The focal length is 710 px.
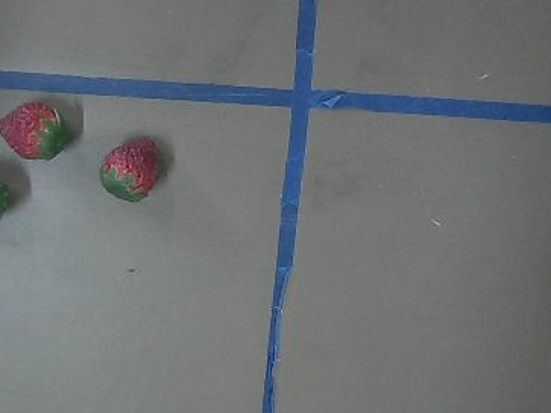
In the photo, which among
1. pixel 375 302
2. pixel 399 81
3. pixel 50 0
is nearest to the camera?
pixel 50 0

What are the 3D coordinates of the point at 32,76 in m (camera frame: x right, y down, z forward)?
(-0.136, -0.073, 0.389)

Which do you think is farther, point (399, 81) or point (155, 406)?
point (155, 406)

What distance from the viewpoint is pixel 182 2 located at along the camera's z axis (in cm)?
38.6

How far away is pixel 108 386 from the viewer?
43.6 cm

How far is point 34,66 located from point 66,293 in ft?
0.444

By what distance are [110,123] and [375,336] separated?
0.679 feet

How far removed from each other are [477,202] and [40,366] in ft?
0.936

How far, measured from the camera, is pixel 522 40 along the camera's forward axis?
1.332 ft

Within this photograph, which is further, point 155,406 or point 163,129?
point 155,406

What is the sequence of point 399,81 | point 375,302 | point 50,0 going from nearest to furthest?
point 50,0 → point 399,81 → point 375,302

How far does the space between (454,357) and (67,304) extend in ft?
0.800

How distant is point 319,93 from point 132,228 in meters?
0.134

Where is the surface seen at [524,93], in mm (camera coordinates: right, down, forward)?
(141, -64, 413)

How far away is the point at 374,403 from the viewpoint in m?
0.453

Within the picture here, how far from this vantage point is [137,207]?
0.411 meters

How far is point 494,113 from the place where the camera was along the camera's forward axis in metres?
0.414

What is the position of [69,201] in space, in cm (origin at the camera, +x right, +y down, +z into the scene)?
(-12.1, -0.3, 40.8)

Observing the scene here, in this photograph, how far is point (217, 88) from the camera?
39.9 cm

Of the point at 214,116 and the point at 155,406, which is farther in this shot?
the point at 155,406

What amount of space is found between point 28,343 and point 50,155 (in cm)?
12.5

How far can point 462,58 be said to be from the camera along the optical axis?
406 millimetres

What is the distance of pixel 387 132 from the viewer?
41.2 cm
